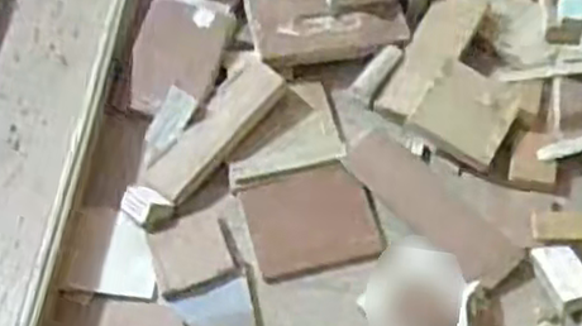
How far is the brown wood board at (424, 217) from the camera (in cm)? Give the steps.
Edges: (354, 140), (508, 275)
True size ~ 18.0 cm
Size in the image = sqrt((508 - 354)**2 + (275 - 140)**2) = 205 px
Focal length ~ 860 px
Depth = focal length * true size / size in the image = 860 * 18.0 / 205 = 75.5 cm
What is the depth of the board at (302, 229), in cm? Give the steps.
Edges: (248, 235), (372, 204)
True size ~ 11.2 cm
Size in the image = sqrt((372 - 248)**2 + (235 - 204)**2) = 128 px
Depth = focal length * true size / size in the image = 860 * 11.2 / 128 = 75.2 cm
